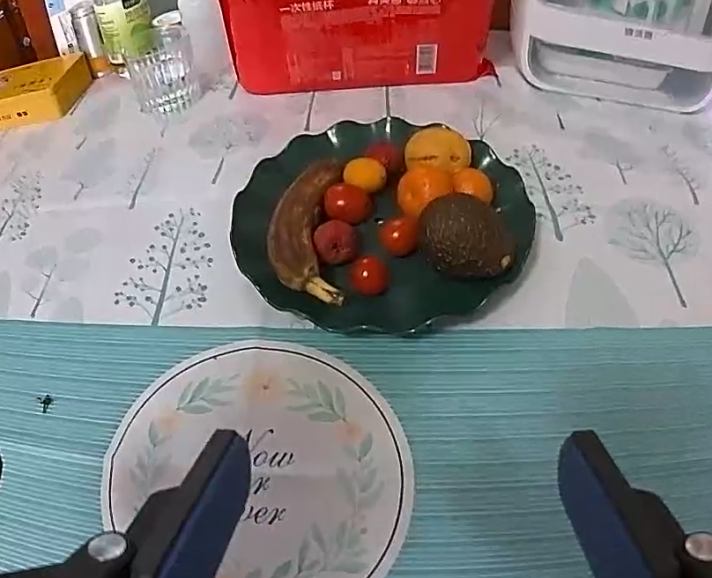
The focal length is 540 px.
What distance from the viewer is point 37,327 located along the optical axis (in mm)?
398

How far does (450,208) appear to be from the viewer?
1.199 ft

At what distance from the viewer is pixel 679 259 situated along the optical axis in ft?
1.304

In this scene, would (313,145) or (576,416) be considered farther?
(313,145)

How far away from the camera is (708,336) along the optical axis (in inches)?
13.70

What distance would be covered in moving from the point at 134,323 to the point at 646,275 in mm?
408

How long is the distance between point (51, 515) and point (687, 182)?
617mm

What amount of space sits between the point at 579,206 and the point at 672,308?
0.126 m

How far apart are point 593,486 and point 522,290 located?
31.3 centimetres

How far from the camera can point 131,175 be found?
0.511m

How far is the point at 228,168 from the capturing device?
0.503 metres

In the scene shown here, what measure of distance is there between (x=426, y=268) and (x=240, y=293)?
14.3 cm

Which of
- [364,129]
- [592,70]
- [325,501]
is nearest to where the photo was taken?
[325,501]

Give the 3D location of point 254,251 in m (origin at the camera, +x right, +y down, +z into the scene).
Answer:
(-0.076, -0.028, 0.397)

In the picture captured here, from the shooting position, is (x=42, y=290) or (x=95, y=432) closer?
(x=95, y=432)

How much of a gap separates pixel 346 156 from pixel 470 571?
35.7 cm

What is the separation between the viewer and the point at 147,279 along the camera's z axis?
1.381 ft

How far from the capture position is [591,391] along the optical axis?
0.332 meters

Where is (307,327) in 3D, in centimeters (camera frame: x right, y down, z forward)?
(-3.5, 2.7, 38.2)

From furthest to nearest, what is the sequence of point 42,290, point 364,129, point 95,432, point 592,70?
point 592,70, point 364,129, point 42,290, point 95,432

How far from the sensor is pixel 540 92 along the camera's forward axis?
1.848 ft

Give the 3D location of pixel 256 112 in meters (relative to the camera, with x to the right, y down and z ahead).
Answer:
(-0.111, -0.193, 0.564)

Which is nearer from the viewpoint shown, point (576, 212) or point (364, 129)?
point (576, 212)
